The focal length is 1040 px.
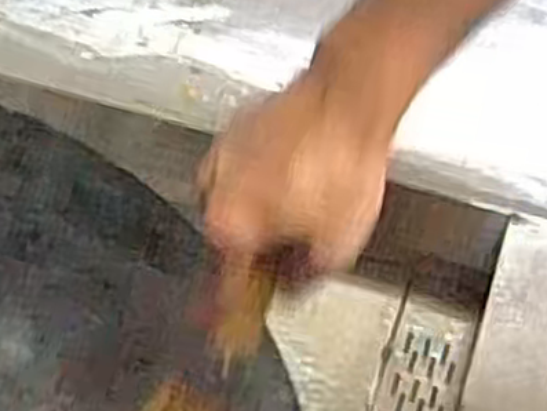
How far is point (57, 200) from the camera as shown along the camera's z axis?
65.8cm

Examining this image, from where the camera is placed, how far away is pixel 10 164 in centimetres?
67.0

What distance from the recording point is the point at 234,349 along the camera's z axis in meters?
0.518

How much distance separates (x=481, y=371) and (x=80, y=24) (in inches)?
19.82

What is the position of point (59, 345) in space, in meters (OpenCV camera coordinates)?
(-0.126, 0.082, 0.636)

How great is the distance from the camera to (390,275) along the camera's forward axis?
0.762 m

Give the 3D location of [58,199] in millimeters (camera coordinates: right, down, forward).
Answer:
(-134, -5, 658)

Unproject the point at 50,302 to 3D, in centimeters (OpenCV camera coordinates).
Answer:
(-13.5, 5.7, 64.5)

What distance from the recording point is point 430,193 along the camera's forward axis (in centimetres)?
73.8

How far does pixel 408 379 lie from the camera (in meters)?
0.726

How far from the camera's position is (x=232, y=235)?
1.465 feet

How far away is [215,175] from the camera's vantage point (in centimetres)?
44.9

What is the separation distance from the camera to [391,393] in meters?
0.719

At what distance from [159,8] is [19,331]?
0.392 m
